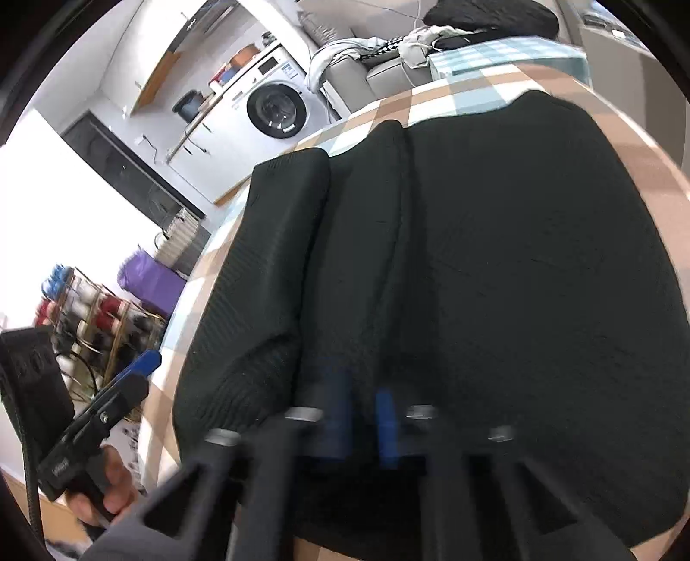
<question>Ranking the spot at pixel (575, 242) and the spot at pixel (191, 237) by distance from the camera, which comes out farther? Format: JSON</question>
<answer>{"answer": "spot at pixel (191, 237)"}</answer>
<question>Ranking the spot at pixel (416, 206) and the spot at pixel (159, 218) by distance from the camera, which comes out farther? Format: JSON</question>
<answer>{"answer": "spot at pixel (159, 218)"}</answer>
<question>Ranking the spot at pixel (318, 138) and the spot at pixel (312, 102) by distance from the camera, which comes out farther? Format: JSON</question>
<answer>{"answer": "spot at pixel (312, 102)"}</answer>
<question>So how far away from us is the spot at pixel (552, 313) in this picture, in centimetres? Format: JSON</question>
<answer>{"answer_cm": 11.0}</answer>
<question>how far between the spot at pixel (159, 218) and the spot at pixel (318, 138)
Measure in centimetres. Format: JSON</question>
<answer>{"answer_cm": 334.0}</answer>
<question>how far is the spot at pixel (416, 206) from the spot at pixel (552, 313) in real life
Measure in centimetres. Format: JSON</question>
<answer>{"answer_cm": 12.9}</answer>
